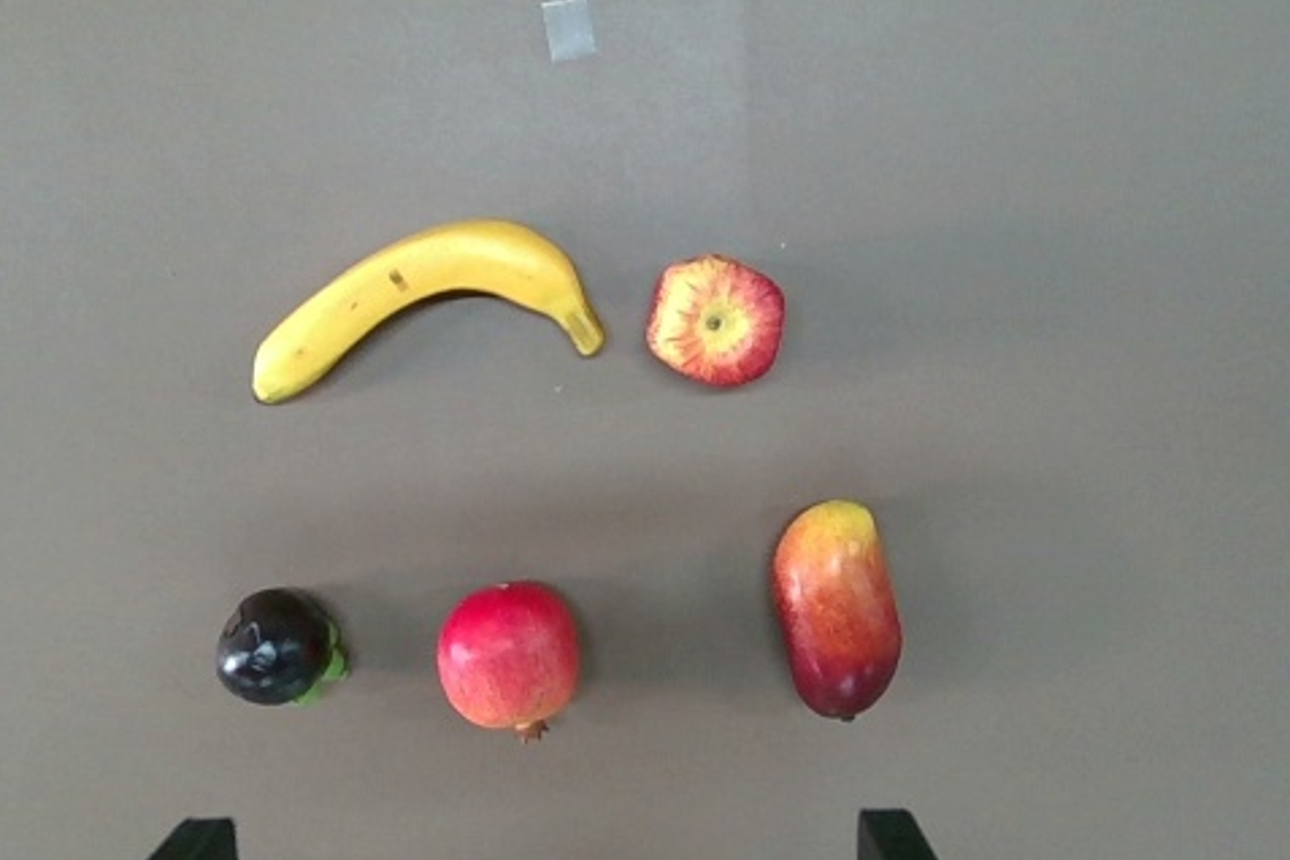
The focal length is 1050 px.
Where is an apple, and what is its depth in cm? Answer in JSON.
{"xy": [712, 331], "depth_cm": 51.7}
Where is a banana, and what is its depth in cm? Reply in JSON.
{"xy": [496, 258], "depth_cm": 53.7}
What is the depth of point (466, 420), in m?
0.588
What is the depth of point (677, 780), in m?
0.630
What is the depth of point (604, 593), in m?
0.608
